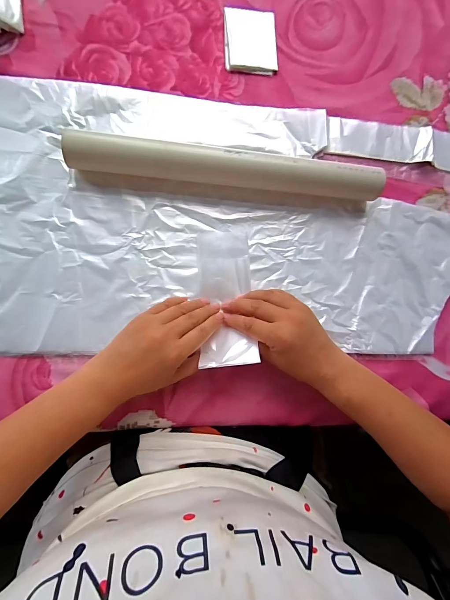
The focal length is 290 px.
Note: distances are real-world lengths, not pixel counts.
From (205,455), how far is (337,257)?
0.898ft

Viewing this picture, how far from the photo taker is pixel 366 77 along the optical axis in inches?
15.53

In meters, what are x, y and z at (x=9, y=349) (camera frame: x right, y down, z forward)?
(-0.228, 0.052, 0.312)

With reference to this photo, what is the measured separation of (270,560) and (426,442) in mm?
188

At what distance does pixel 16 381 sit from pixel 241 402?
0.244m

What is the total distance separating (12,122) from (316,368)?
421 millimetres

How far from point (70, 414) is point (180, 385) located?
11.8cm

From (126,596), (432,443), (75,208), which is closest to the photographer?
(126,596)

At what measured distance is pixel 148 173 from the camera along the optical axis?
0.329 m

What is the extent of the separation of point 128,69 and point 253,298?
1.030 feet

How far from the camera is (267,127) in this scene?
36.7cm

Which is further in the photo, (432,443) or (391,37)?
(391,37)

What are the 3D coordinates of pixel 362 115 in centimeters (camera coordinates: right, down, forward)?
(18.3, -24.7, 39.4)

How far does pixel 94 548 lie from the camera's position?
18.7 cm

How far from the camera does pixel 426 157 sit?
38.4 cm

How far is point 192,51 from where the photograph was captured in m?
0.367

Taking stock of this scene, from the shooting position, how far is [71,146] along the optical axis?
0.303m

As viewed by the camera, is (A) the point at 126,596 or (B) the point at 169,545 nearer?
(A) the point at 126,596

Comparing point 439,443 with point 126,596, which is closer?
point 126,596

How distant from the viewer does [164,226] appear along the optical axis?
1.129 feet

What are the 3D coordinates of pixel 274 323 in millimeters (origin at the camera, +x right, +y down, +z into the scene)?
(49, 23, 292)

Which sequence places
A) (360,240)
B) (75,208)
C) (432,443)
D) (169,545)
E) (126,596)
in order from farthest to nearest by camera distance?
(360,240), (75,208), (432,443), (169,545), (126,596)

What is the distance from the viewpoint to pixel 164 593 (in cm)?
16.3
